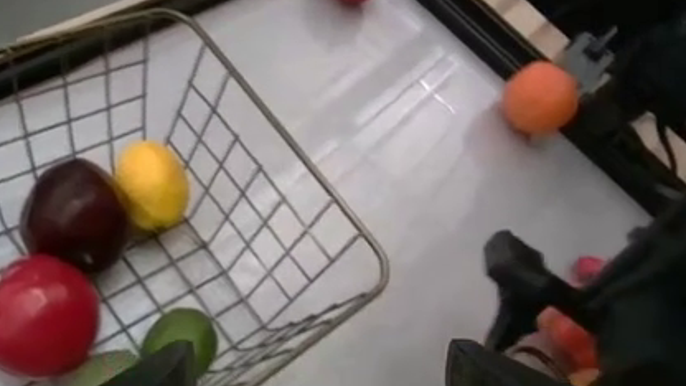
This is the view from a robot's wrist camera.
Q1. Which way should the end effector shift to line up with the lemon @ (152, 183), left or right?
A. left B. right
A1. A

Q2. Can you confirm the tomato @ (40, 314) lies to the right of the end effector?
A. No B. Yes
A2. A

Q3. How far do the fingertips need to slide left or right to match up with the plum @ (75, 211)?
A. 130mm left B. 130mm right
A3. A

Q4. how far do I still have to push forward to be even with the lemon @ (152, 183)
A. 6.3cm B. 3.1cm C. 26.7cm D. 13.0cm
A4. C

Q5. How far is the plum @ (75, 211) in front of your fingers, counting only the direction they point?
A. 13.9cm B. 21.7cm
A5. B

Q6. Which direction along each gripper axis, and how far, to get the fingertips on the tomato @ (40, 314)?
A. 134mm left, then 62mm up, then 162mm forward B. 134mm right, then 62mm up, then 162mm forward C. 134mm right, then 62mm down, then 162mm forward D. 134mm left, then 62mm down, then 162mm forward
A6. D

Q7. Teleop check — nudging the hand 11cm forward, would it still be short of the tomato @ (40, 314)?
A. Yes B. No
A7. A

